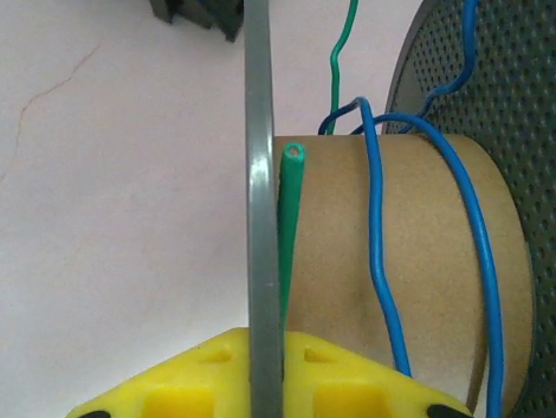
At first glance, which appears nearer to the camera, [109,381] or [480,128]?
[480,128]

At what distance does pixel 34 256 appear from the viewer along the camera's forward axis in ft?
1.006

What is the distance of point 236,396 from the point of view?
69mm

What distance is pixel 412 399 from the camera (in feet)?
0.225

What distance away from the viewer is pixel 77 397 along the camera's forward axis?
11.95 inches

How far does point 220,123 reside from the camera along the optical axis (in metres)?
0.326

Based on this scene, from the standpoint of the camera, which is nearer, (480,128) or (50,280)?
(480,128)

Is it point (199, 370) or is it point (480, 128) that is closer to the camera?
point (199, 370)

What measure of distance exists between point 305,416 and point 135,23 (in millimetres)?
324

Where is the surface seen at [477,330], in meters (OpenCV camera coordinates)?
(0.050, 0.030, 0.119)

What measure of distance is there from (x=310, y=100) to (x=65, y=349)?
238 mm

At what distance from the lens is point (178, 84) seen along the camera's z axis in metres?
0.325

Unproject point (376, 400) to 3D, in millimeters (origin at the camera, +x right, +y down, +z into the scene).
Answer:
(15, 29, 72)

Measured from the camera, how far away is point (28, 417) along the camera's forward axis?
0.300m

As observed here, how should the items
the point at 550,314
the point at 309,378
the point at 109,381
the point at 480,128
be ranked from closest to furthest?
the point at 309,378
the point at 550,314
the point at 480,128
the point at 109,381

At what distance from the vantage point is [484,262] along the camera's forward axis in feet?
0.382

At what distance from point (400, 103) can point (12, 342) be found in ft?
0.926

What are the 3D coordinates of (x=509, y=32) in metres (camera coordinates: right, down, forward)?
(0.062, -0.047, 0.123)

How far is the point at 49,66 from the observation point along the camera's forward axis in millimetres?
316

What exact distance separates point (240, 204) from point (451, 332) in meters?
0.219

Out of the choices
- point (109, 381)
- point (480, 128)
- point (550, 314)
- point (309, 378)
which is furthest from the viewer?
point (109, 381)

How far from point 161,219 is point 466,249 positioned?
23.4 centimetres

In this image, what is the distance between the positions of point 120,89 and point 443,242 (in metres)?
0.268
